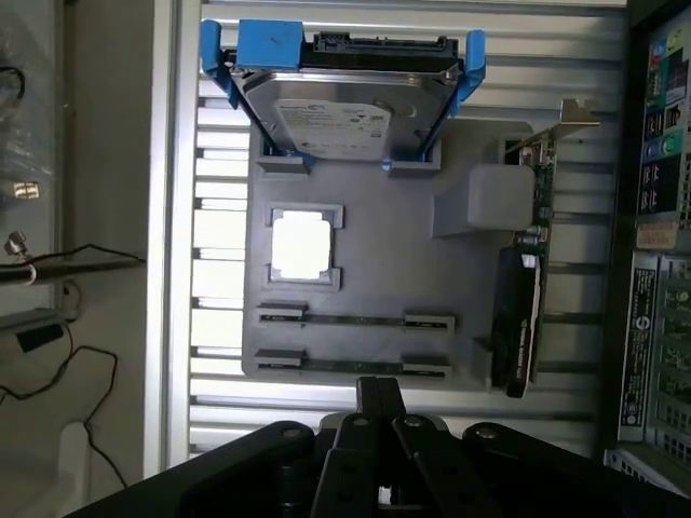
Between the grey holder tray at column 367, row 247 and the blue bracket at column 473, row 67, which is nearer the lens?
Closer: the blue bracket

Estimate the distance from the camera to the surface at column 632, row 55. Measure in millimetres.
Maybe 308 millimeters.

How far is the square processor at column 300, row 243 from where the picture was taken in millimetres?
Roughly 315 millimeters from the viewpoint.

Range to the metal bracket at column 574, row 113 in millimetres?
It's roughly 206 millimeters from the lens.

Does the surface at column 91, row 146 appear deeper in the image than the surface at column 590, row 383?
yes

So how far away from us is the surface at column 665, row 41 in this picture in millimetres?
Roughly 288 millimeters.

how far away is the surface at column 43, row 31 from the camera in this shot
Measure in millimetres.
The camera is 1061 millimeters from the surface at column 43, row 31.

